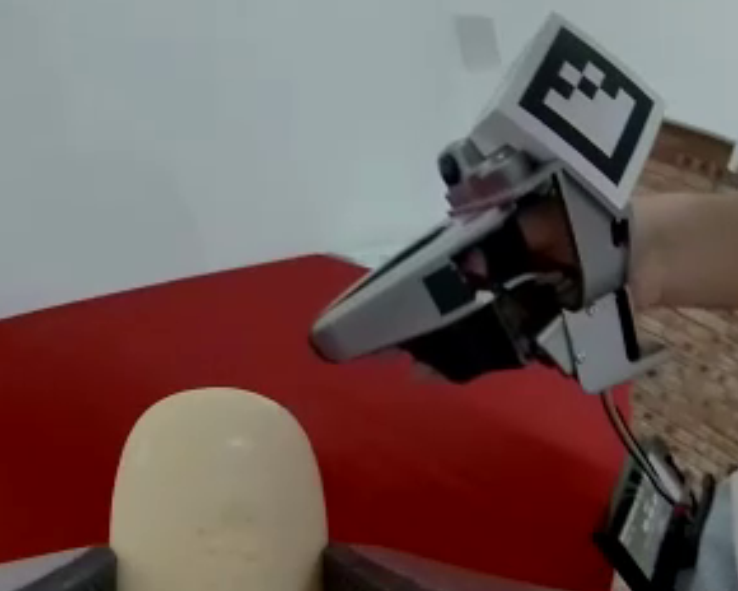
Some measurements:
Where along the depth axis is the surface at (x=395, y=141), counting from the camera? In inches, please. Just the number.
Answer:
49.1
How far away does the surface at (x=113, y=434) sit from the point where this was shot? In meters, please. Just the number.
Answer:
0.293
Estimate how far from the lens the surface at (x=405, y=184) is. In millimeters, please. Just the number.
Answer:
1387
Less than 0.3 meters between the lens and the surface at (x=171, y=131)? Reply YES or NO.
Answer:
NO
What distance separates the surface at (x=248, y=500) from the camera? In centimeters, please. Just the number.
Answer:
7.4
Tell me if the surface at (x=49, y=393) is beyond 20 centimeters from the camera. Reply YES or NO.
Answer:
YES
